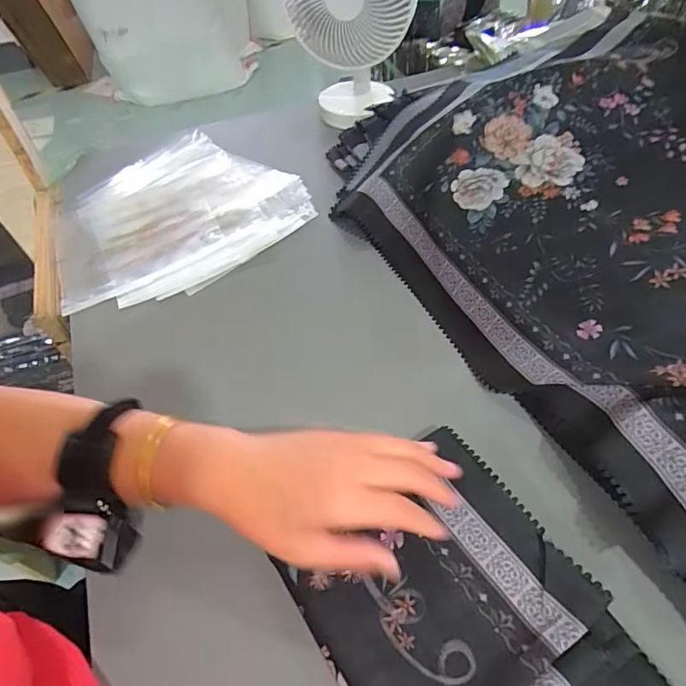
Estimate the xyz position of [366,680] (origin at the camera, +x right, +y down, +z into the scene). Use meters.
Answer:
(0.015, 0.213, 0.303)

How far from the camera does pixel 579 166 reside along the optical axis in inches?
20.15

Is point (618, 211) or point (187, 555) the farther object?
point (618, 211)

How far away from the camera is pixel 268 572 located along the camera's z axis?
361 millimetres

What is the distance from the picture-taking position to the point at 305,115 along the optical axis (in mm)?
775

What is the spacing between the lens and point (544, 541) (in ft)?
1.131

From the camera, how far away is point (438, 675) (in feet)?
1.010

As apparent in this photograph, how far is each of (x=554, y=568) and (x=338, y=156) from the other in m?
0.589

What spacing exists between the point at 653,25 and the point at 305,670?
85.3cm

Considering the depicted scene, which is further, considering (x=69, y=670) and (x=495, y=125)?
(x=495, y=125)

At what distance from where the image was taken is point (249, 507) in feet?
0.985

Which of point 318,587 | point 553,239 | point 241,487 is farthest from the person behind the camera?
point 553,239

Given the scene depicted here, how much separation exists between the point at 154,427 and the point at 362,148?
0.486m

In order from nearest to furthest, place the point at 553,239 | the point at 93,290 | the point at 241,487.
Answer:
the point at 241,487, the point at 553,239, the point at 93,290

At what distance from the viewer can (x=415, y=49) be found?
1.045 metres

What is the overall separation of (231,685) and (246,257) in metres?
0.416

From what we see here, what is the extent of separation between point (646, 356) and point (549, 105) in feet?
1.134

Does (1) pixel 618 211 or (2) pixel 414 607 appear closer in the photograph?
(2) pixel 414 607

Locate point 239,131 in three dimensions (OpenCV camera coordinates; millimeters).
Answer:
(-179, -365, 830)

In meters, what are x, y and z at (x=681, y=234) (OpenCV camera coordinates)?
(0.304, -0.098, 0.431)

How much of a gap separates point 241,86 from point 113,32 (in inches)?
24.08

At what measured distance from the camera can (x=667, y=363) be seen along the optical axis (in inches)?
14.22

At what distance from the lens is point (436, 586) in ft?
1.135
